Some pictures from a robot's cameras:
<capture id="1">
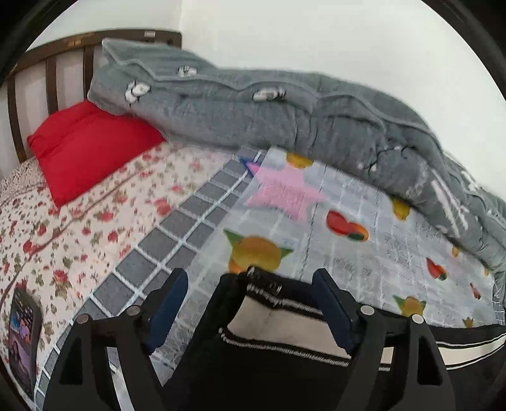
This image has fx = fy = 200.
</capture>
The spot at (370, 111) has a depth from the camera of twelve inches.
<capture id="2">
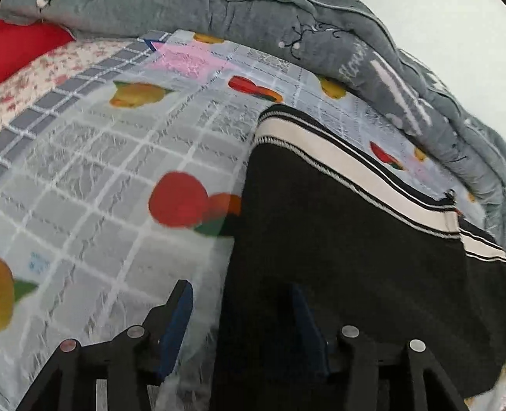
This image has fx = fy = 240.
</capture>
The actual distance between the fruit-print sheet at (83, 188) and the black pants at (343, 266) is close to seven inches.
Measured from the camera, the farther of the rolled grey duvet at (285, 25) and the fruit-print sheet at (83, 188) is the rolled grey duvet.
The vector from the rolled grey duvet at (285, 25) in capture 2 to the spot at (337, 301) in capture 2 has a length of eighteen inches.
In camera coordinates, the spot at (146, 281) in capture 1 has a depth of seven inches.
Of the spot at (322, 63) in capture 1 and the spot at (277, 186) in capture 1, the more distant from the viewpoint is the spot at (322, 63) in capture 1.
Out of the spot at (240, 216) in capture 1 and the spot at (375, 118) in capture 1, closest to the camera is the spot at (240, 216) in capture 1.
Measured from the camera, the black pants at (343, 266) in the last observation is six inches away.
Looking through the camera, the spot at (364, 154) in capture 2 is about nine inches away.
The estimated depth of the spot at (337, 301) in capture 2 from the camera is five inches.
